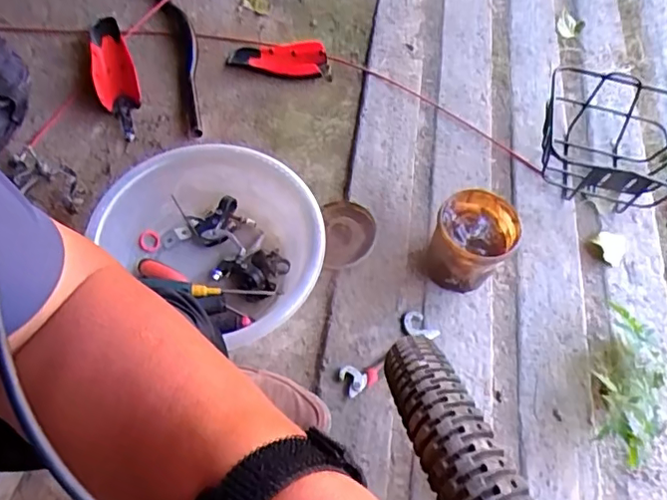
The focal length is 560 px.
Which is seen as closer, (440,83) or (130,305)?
(130,305)

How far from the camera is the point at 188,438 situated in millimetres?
234

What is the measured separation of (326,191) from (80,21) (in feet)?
2.290

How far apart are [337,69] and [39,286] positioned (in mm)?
1130

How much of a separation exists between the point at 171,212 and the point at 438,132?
0.581 meters

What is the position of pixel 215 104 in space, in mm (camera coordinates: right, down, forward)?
(-255, -317, 1206)

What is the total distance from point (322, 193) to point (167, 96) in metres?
0.396

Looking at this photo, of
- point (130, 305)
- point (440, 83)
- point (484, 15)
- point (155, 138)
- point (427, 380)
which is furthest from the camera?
point (484, 15)

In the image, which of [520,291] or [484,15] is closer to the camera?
[520,291]

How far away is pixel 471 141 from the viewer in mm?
1172

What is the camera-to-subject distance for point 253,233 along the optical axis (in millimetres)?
1011

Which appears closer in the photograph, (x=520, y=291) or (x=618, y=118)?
(x=520, y=291)

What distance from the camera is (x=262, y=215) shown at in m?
1.001

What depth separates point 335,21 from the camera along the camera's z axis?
4.783ft

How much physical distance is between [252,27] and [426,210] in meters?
0.676

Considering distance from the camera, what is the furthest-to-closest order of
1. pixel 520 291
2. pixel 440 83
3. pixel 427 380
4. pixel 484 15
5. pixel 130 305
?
pixel 484 15 → pixel 440 83 → pixel 520 291 → pixel 427 380 → pixel 130 305

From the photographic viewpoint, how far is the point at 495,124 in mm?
1180

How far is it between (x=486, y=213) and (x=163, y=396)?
30.19 inches

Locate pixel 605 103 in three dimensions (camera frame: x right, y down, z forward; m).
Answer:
(0.565, -0.306, 1.155)

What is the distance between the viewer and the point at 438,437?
38.8cm

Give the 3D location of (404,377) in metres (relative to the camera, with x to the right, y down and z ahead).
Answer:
(0.059, 0.107, 0.463)

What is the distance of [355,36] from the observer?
1.444 meters

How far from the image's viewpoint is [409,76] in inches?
51.42
